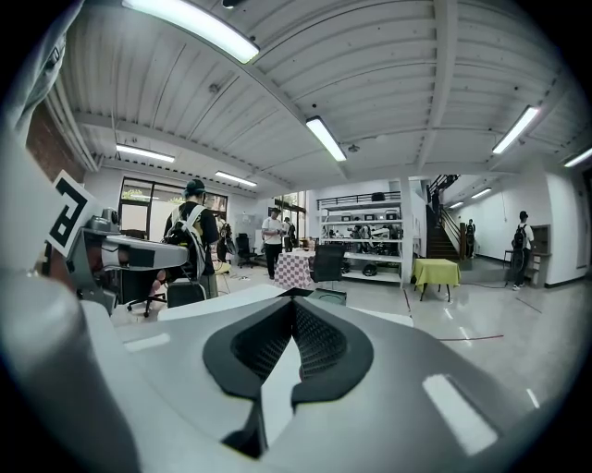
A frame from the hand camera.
Comparing how far the box at pixel 329,295 and point 189,150 are from the camera, the nearer is the box at pixel 329,295.
The distance from point 299,264 to the box at pixel 329,295 is 1.73 m.
Measured from the camera, the closer of point 230,115 and point 378,215 is point 230,115.
Depth-wise, of point 299,264 and point 268,238, the nearer is point 299,264.
